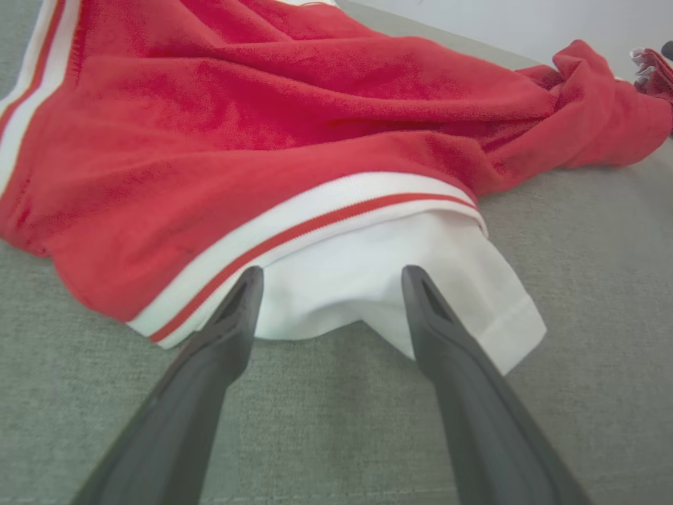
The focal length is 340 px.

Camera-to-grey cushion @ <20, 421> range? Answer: About 9.0 cm from the camera.
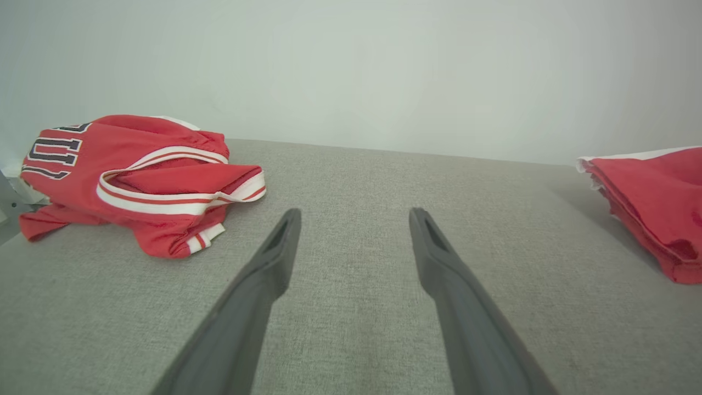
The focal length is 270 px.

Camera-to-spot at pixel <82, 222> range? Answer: The spot at pixel <82, 222> sits about 25.0 cm away.
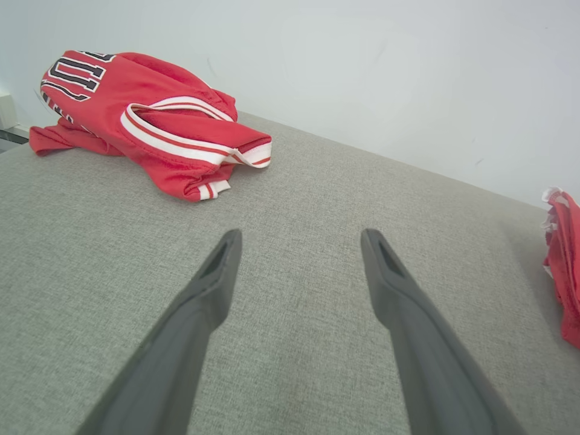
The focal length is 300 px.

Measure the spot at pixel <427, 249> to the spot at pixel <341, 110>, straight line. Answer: My estimate is 41.9 cm.
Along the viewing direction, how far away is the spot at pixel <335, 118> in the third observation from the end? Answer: It's 16.1 cm away.
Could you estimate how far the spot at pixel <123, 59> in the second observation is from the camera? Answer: Depth: 53.9 cm.
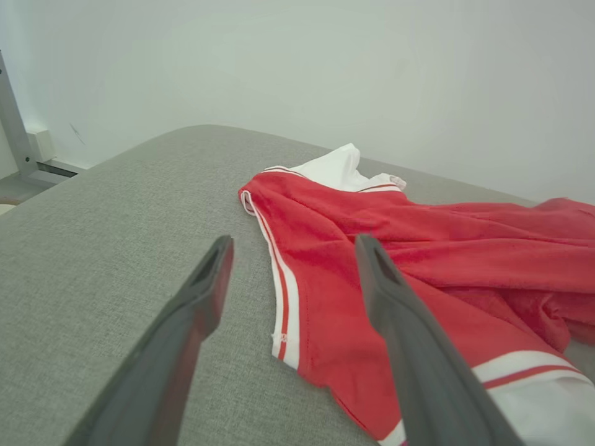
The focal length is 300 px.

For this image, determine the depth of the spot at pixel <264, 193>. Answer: Somewhere near 28.5 cm.
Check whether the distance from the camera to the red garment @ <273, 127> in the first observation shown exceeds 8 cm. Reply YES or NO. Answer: YES
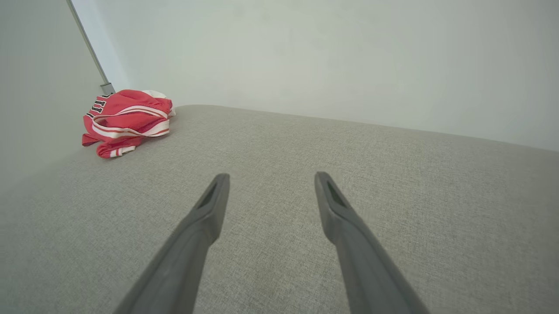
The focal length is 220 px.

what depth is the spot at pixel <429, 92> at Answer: I'd say 44.2 cm.
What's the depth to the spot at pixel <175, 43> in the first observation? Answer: Roughly 15.3 cm.
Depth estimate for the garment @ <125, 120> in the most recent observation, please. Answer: Looks like 36.1 cm.
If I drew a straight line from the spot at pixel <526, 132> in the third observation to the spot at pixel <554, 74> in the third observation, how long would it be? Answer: The distance is about 10.4 cm.
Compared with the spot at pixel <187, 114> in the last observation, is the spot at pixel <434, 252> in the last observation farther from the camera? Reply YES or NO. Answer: NO
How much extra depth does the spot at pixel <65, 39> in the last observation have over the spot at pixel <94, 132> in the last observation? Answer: That's about 37.4 cm.
